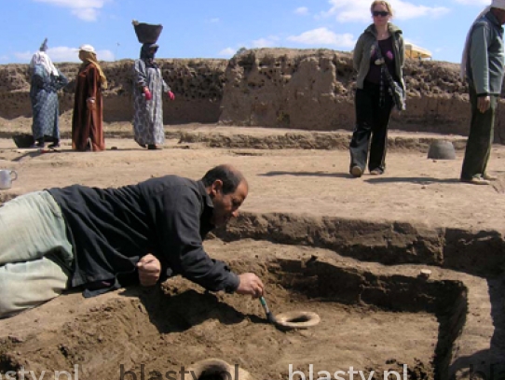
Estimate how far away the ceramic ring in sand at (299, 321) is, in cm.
333.4
